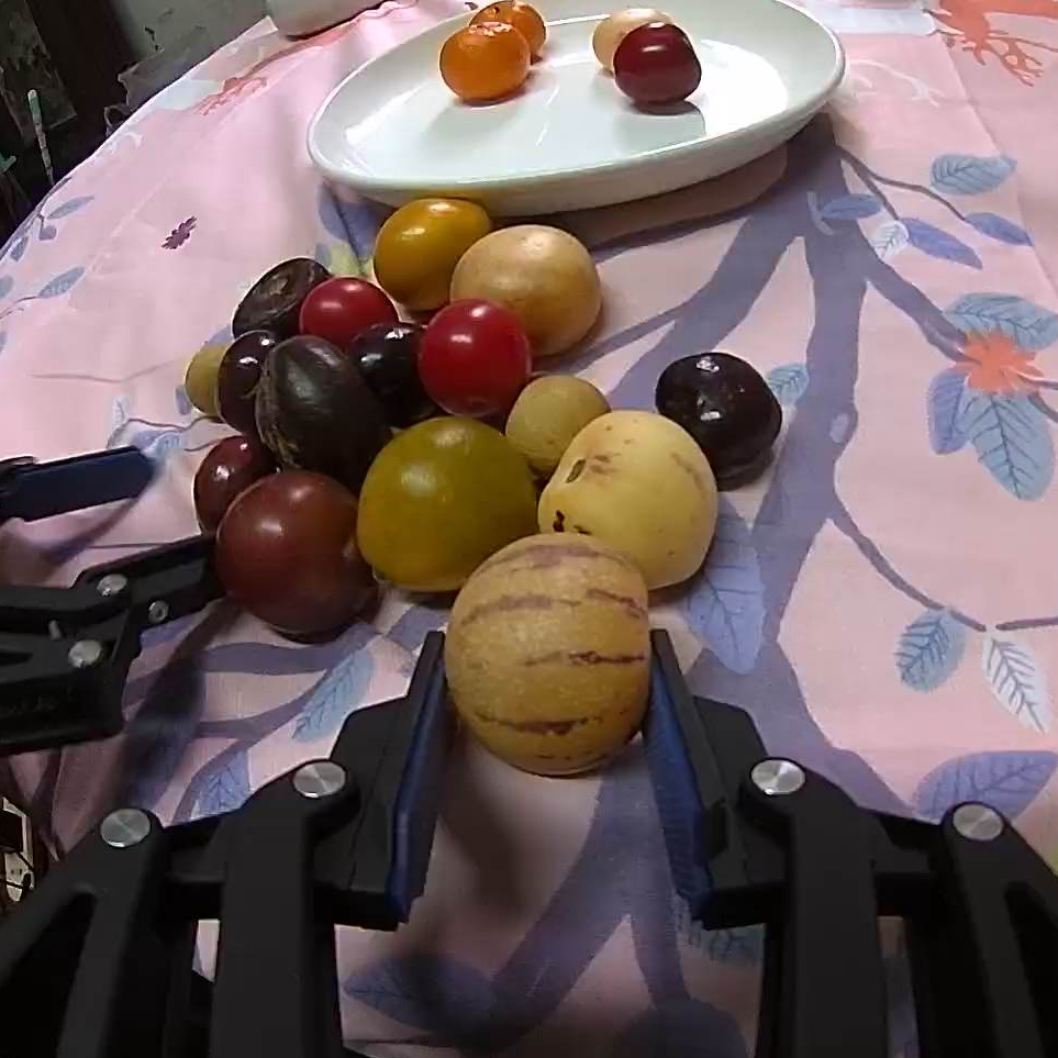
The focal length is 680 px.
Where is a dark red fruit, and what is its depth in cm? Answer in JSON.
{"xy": [655, 57], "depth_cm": 25.2}
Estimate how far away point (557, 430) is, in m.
0.162
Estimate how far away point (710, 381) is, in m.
0.158
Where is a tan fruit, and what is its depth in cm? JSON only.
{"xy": [545, 647], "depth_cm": 9.7}
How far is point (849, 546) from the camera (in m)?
0.148
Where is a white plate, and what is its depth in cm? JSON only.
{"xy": [569, 142], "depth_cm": 27.0}
